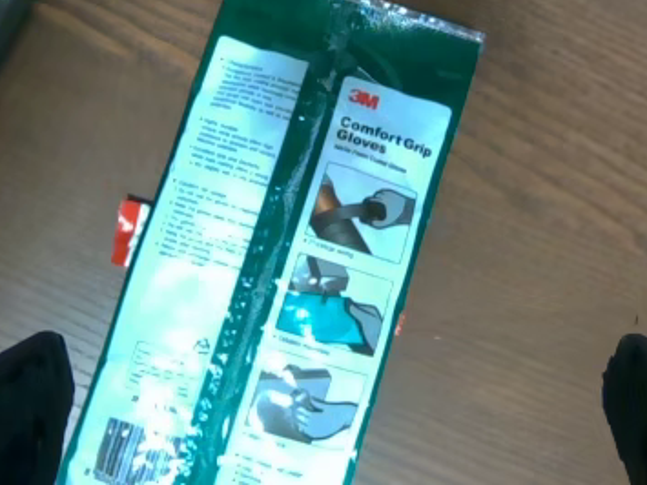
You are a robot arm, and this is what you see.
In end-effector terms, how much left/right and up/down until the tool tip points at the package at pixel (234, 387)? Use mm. 48 to the left / 152 down
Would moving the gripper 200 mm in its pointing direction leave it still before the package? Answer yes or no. no
